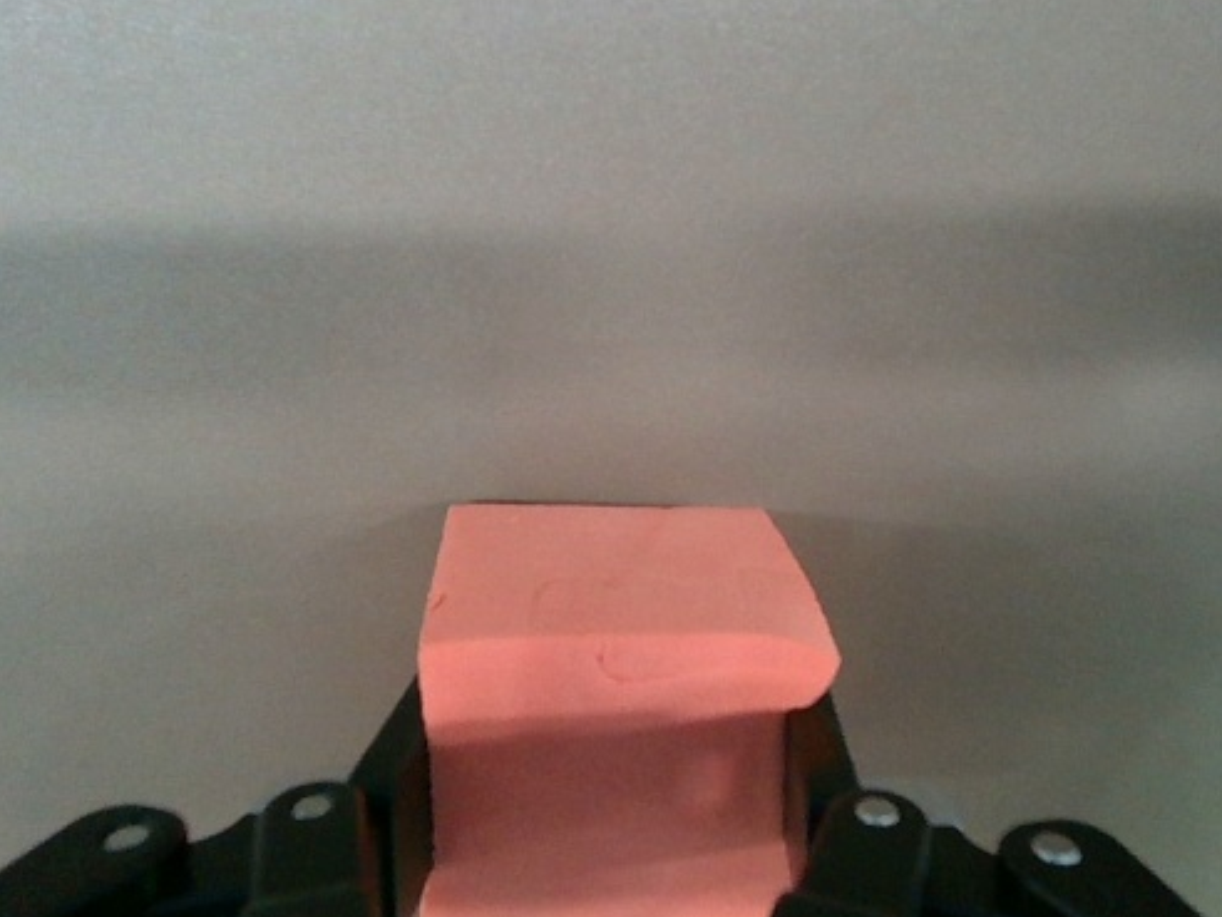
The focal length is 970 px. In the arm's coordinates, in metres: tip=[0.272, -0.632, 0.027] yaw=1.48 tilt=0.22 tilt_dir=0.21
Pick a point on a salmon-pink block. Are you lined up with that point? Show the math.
Salmon-pink block: at (614, 741)
Where the gripper would land: (620, 752)
Offset right in the picture ≈ 0.000 m
Offset up in the picture ≈ 0.018 m
Picture right, in the arm's axes = (cos(yaw), sin(yaw)) = (cos(1.48), sin(1.48)) = (0.091, 0.996)
Picture up, in the arm's axes = (-sin(yaw), cos(yaw)) = (-0.996, 0.091)
Move = offset right × picture right + offset up × picture up = 0.000 × (0.091, 0.996) + 0.018 × (-0.996, 0.091) = (-0.018, 0.002) m
Target = tip + move = (0.272, -0.632) + (-0.018, 0.002) = (0.254, -0.630) m
Length of the move = √((-0.018)² + 0.002²) = 0.018 m
Lined up (within 0.02 m)? 0.018 < 0.02, so yes
